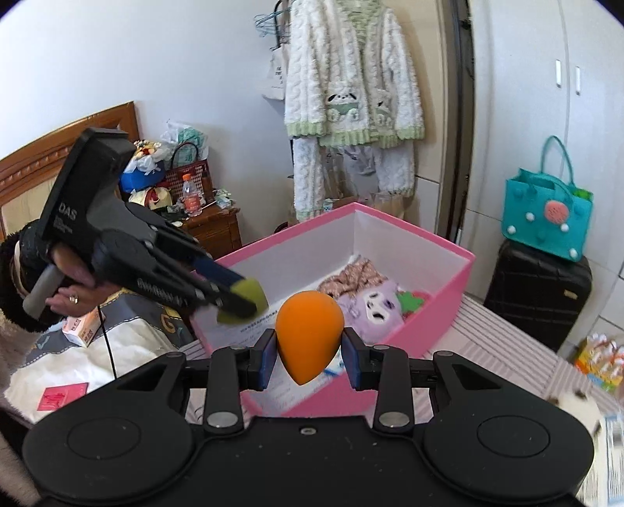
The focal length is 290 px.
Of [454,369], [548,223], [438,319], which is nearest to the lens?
[454,369]

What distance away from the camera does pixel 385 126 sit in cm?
100.0

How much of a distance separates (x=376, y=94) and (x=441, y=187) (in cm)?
51.2

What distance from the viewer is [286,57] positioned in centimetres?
108.3

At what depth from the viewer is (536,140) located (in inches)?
26.49

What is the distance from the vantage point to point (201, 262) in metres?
0.264

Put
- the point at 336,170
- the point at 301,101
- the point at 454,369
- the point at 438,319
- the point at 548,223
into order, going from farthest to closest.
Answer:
1. the point at 336,170
2. the point at 301,101
3. the point at 548,223
4. the point at 438,319
5. the point at 454,369

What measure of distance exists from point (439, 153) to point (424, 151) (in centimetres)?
7.6

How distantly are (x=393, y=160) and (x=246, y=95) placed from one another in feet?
2.662

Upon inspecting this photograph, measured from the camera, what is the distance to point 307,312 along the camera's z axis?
0.139m

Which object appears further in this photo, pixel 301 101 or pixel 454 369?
pixel 301 101

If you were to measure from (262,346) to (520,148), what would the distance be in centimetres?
107.1

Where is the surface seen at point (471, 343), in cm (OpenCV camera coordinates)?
(21.6, 9.6, 33.2)

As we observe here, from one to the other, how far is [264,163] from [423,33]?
1.072m

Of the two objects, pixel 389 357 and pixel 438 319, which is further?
pixel 438 319

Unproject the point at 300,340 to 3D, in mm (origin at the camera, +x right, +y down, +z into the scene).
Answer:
(-3, 33, 134)

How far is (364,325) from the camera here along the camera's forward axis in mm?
317

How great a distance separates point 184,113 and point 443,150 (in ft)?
3.927

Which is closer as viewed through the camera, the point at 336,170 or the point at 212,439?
the point at 212,439

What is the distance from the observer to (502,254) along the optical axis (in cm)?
77.6

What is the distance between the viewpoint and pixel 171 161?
1.133 metres

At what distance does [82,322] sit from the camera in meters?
0.665

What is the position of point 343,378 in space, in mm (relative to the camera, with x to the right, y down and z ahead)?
(26, 77, 199)
